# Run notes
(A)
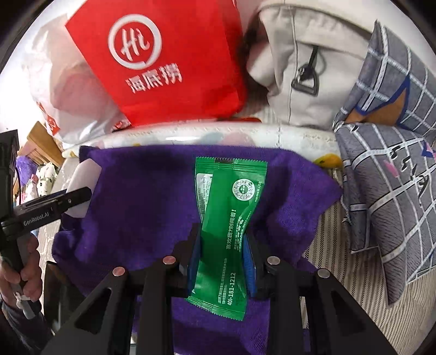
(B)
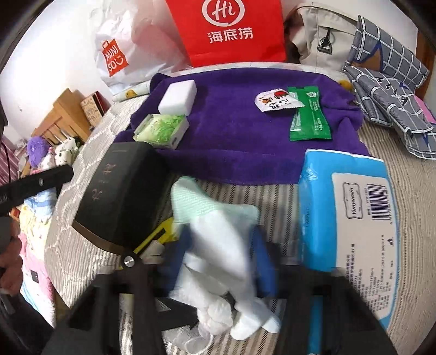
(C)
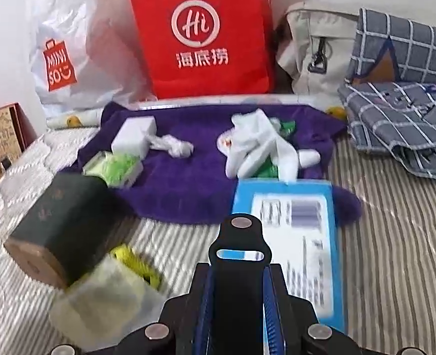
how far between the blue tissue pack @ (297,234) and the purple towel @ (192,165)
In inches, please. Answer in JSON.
{"value_in": 8.6}

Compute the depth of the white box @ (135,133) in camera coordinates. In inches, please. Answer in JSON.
{"value_in": 17.7}

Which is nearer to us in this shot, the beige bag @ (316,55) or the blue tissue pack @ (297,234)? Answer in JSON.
{"value": "blue tissue pack"}

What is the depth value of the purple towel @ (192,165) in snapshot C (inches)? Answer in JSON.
{"value_in": 16.4}

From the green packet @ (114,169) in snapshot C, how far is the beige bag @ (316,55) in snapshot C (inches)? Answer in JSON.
{"value_in": 14.3}

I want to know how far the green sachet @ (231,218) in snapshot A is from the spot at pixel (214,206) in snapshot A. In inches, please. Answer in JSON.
{"value_in": 0.6}

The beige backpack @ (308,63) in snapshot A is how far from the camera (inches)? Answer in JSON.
{"value_in": 5.2}

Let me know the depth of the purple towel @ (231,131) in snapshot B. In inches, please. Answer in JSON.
{"value_in": 8.7}

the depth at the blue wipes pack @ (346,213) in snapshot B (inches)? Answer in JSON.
{"value_in": 3.6}

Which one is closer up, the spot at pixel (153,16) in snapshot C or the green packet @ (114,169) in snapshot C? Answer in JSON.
{"value": "green packet @ (114,169) in snapshot C"}

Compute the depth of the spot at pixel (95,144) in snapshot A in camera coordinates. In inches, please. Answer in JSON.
{"value_in": 9.4}

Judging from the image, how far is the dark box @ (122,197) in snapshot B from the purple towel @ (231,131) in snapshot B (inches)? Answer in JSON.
{"value_in": 6.2}

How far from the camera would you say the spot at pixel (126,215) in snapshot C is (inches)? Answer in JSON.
{"value_in": 14.3}

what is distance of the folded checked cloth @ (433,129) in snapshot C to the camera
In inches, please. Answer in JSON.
{"value_in": 13.0}

